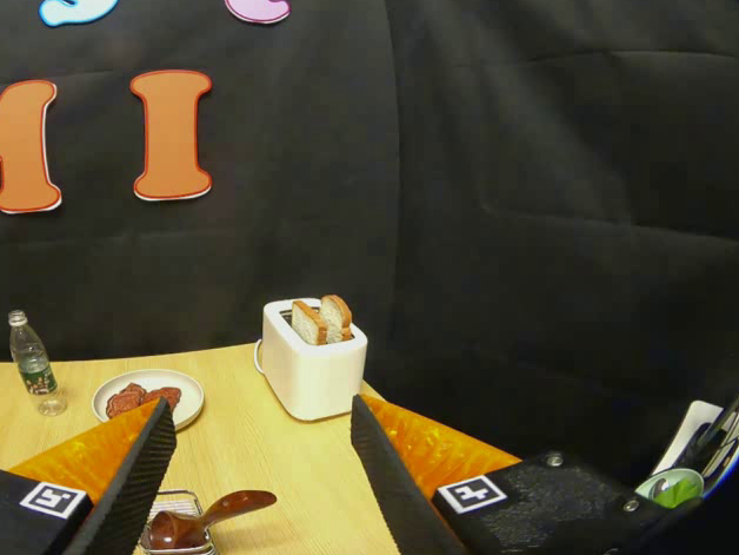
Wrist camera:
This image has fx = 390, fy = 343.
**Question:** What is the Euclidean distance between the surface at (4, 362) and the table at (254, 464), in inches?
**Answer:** 27

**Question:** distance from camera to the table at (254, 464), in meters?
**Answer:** 0.47

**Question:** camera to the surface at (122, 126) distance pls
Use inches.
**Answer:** 23

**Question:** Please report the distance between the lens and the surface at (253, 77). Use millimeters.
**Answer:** 690

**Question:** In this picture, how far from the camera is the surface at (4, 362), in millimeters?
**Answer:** 561

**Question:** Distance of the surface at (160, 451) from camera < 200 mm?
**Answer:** yes

